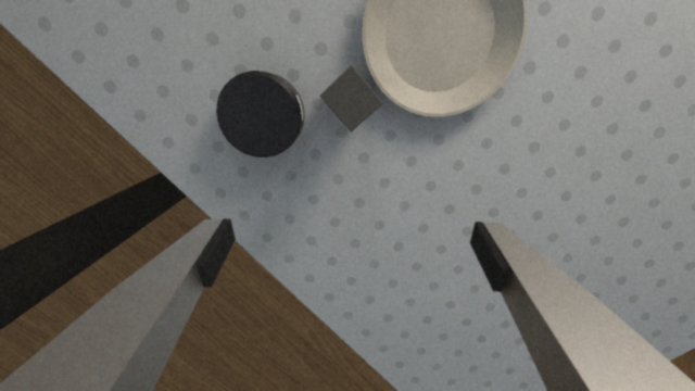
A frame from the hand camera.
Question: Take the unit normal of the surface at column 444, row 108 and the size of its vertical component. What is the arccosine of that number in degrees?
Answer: 38

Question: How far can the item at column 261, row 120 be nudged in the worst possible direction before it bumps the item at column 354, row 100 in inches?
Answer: 1

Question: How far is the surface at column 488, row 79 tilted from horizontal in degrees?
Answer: 38

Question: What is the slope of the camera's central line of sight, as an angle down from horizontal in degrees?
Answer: 71

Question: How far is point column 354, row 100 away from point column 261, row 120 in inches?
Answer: 5

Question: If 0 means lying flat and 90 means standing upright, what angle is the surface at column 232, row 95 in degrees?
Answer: 0

